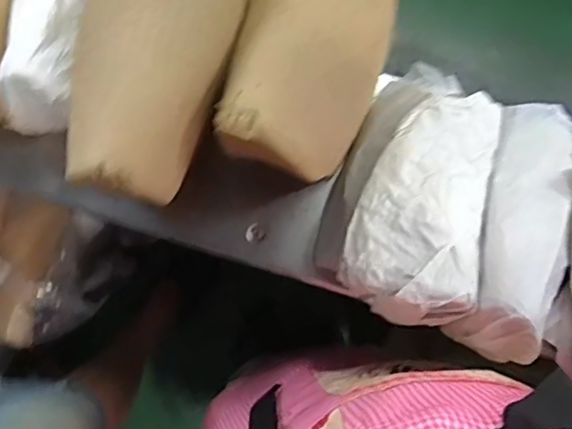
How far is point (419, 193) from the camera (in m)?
0.483
